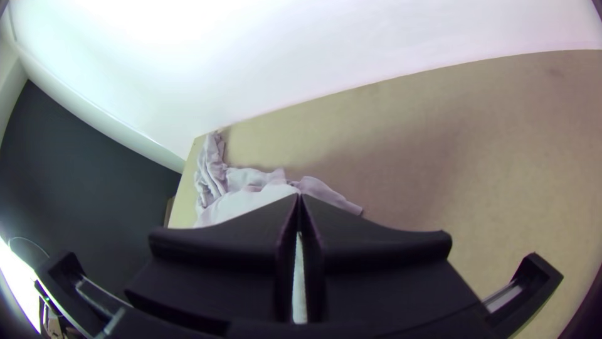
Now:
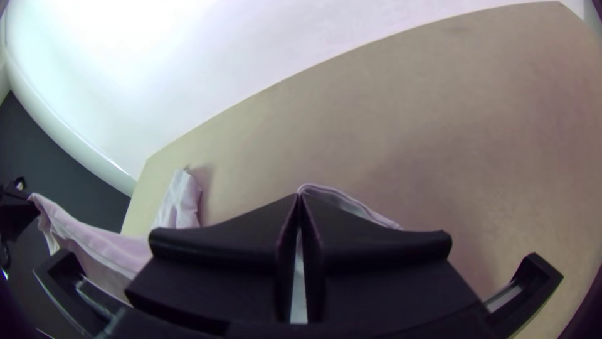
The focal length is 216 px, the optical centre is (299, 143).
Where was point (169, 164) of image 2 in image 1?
[233, 154]
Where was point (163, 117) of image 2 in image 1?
[222, 101]
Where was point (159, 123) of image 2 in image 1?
[215, 107]
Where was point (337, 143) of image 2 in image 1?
[464, 181]
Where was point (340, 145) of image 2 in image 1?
[467, 185]
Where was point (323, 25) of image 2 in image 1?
[438, 31]
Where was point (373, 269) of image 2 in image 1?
on the gripper
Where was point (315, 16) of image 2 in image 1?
[433, 20]
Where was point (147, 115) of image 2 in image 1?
[200, 99]
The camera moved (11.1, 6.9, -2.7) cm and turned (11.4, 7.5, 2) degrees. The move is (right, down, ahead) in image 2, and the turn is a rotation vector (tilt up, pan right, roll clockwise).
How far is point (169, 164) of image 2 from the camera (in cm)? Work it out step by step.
In image 1: (233, 154)
Lens distortion: too large to triangulate
Depth by eye: about 45.1 cm
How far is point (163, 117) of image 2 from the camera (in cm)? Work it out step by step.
In image 1: (222, 101)
Lens distortion: too large to triangulate
Depth by eye: about 46.9 cm
